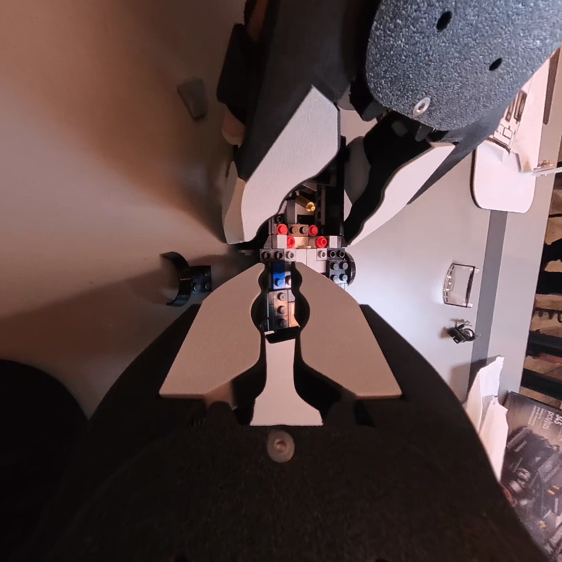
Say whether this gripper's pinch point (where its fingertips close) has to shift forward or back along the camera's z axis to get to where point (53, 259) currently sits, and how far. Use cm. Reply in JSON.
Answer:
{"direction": "back", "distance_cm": 3.2}

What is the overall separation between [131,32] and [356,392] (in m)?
0.188

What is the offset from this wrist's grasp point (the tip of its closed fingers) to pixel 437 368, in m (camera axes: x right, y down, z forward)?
(0.188, 0.114, 0.139)

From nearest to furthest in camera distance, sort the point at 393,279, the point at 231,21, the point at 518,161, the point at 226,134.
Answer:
1. the point at 226,134
2. the point at 231,21
3. the point at 393,279
4. the point at 518,161

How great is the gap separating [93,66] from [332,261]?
0.159 metres

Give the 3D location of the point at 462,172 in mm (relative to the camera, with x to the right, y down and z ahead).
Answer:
(202, -121, 262)

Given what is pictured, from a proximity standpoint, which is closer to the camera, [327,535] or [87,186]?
[327,535]

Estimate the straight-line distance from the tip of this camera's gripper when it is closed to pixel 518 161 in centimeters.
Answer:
38.6

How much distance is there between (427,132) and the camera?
0.098 metres

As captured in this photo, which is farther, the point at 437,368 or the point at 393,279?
the point at 437,368

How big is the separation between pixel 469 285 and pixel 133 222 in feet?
1.072

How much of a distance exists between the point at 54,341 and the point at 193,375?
0.321 ft

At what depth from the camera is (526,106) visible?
305 millimetres

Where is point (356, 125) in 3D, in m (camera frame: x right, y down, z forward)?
(0.060, -0.123, 0.186)

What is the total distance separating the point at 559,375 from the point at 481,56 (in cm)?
389.5

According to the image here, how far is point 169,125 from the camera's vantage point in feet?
0.422

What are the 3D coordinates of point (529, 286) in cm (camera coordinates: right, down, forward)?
(40.7, 0.8, 38.6)

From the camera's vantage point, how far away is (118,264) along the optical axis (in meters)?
0.124

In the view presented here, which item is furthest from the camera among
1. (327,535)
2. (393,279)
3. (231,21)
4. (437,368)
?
(437,368)

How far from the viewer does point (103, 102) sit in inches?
4.51

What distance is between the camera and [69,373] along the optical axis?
0.119 m

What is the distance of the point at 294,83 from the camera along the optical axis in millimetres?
70

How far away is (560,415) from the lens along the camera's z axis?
1.094ft

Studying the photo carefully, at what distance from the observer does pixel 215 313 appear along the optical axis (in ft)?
0.299

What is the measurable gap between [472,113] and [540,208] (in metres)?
0.442

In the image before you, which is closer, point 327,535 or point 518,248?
point 327,535

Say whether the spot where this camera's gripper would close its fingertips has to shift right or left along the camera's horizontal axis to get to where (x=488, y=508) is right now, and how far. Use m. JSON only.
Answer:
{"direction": "right", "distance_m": 0.039}
